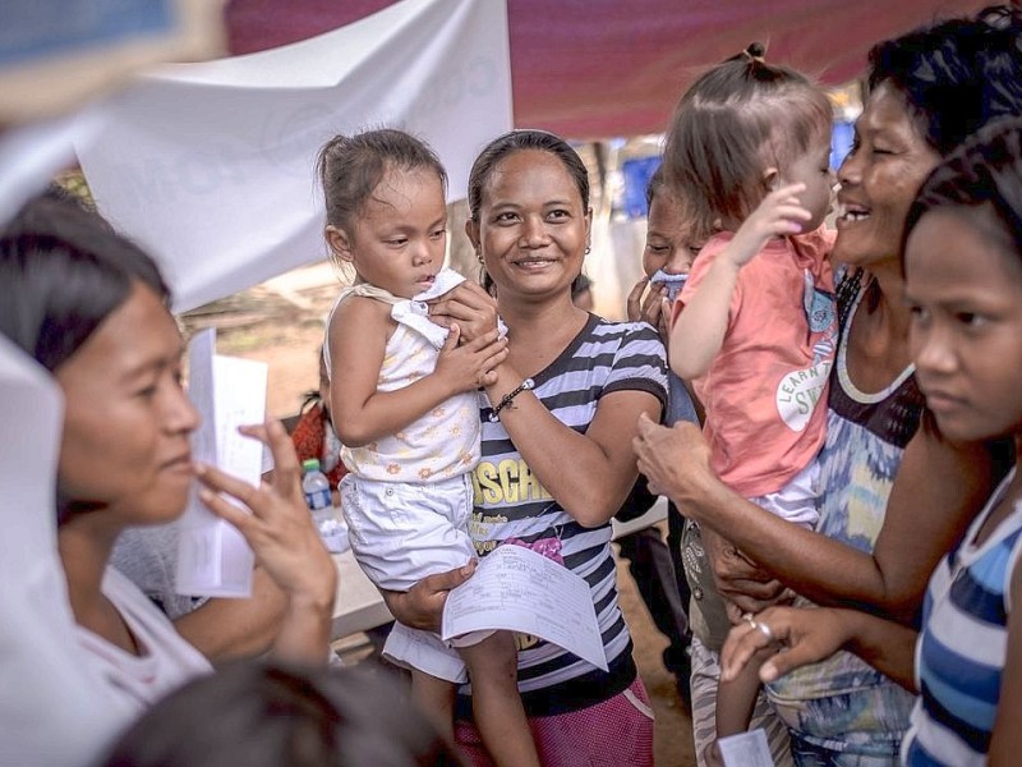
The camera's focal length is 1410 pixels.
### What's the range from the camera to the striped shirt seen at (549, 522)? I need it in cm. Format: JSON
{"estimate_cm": 159.4}

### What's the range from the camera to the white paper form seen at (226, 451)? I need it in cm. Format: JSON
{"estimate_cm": 117.0}

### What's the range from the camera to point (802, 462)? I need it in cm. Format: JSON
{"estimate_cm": 150.6}

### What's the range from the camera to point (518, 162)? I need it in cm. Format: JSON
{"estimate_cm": 164.6}

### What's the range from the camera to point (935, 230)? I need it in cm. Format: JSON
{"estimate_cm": 117.4}

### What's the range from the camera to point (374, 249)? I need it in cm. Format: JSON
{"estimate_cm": 167.9}

